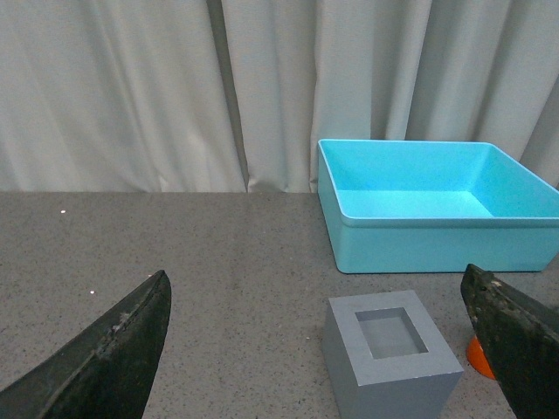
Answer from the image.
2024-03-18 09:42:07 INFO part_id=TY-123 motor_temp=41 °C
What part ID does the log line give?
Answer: The part ID in the log line is TY-123.
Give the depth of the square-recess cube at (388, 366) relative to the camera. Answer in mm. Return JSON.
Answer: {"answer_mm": 282}
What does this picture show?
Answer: A gripper's two dark fingers reach over a speckled grey-brown surface with a blue open bin, a grey block with a square recess and a partly hidden orange object, in front of a pale curtain.
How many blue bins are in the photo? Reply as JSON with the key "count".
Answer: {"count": 1}
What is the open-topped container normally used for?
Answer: Holding or storing things
